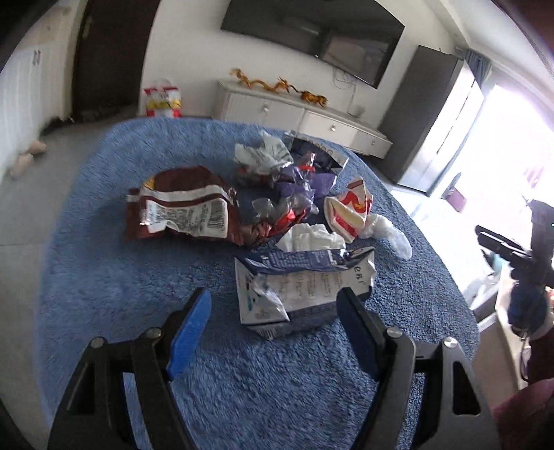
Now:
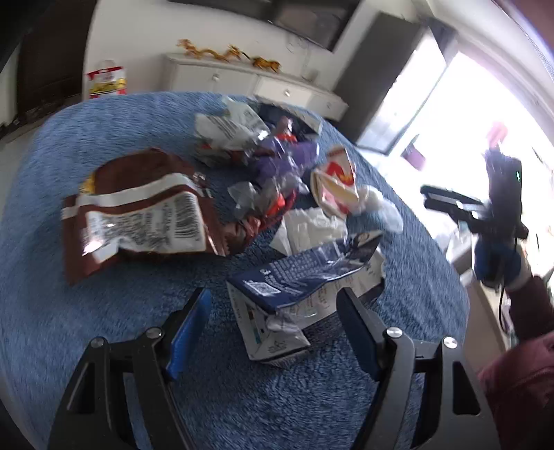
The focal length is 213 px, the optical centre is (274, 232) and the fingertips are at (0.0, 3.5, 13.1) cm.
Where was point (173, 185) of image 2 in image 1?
[212, 193]
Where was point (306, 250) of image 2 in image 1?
[302, 251]
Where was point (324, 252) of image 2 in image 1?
[318, 255]
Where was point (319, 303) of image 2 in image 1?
[307, 294]
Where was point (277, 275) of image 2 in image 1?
[273, 261]
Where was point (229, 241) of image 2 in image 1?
[244, 236]
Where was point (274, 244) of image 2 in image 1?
[279, 244]
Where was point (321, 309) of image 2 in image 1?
[307, 300]
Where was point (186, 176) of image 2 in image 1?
[222, 188]
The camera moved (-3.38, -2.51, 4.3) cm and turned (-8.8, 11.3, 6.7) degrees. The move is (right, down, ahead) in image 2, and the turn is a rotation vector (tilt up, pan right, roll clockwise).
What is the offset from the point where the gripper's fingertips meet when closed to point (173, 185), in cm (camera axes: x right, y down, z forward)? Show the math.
Same point in image 1: (212, 193)
Lens distortion: too large to triangulate
Depth by eye ≈ 12.7 cm
Right of the camera ≈ -6.6 cm
Down from the camera ≈ -3.1 cm
Offset = (right, down, depth) - fingertips = (-6.6, -3.1, 12.7) - (0.0, 3.5, 13.1) = (-6.6, -6.6, -0.4) cm
Between the fingers? no
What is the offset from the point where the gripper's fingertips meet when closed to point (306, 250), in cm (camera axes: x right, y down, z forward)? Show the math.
Same point in image 1: (302, 251)
Lens distortion: small
With the camera's turn undone = (302, 251) rotated by (8.8, -11.3, -6.7) degrees = (260, 217)
Shift in x = 260 - 306 = -46 px
Pixels from centre = 260 - 274 = -14 px
Depth = (focal length * move right - pixels from centre * move ahead) / shift = (213 * (-3.38) - (-14) * 4.3) / (-46) = (-719.94 - (-60.2)) / (-46) = -659.74 / (-46) = 14.3 cm
Right of the camera = (x - centre x) * depth / focal length = (306 - 274) * 14.3 / 213 = 2.1 cm
Down from the camera = (y - centre y) * depth / focal length = (250 - 232) * 14.3 / 213 = 1.2 cm
Offset = (right, down, depth) - fingertips = (2.1, 1.2, 14.3) - (0.0, 3.5, 13.1) = (2.1, -2.3, 1.2) cm
Between the fingers? no
